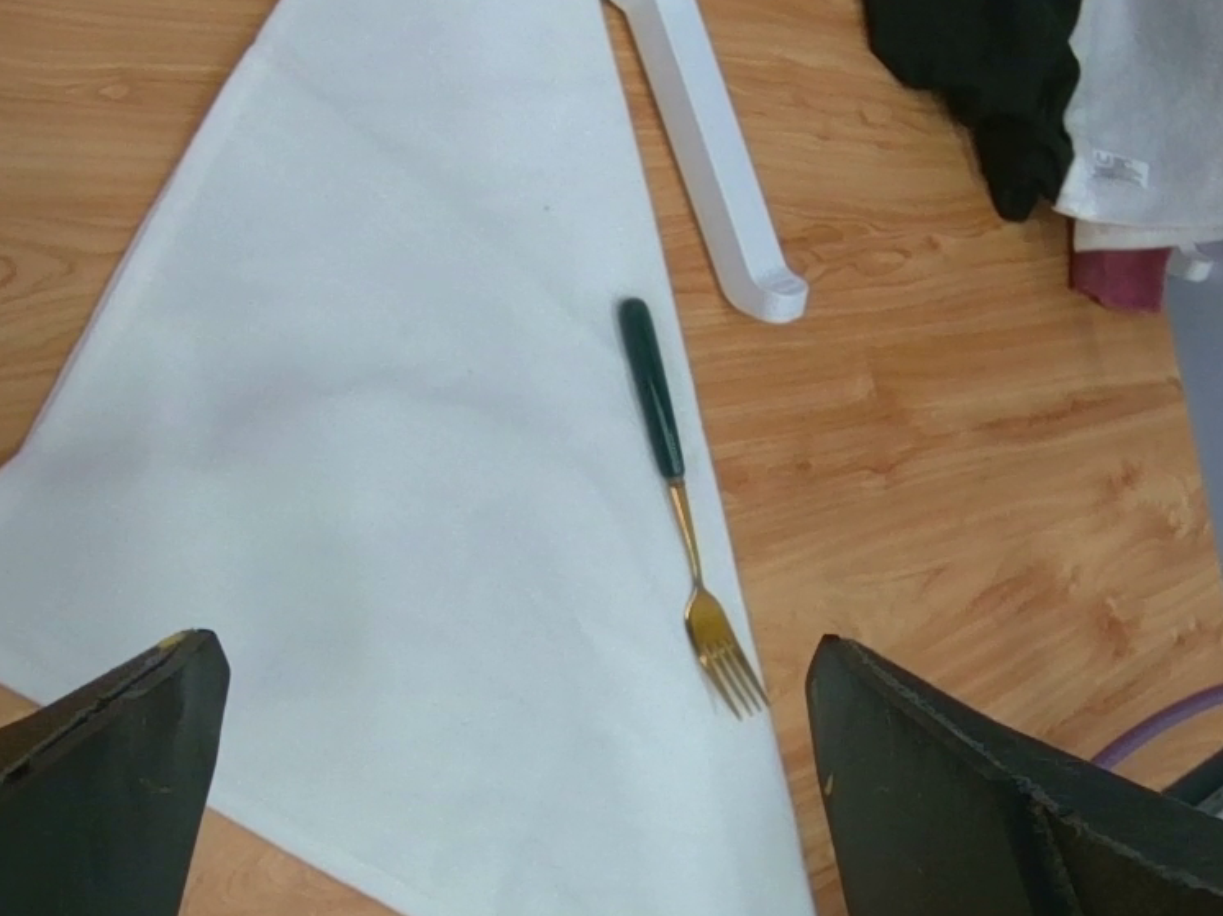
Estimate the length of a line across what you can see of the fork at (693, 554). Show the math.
Actual size ≈ 19.6 cm
Endpoints: (619, 308), (743, 717)
Size in the image = √((743 − 619)² + (717 − 308)²) = 427 px
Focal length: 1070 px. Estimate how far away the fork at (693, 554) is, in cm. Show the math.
Depth = focal length × actual size / size in the image = 1070 × 19.6 / 427 = 49.1 cm
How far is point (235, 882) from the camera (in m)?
0.361
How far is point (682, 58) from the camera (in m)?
0.488
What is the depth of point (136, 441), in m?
0.357
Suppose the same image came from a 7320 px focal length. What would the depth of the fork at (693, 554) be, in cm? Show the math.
Depth = focal length × actual size / size in the image = 7320 × 19.6 / 427 = 336.0 cm
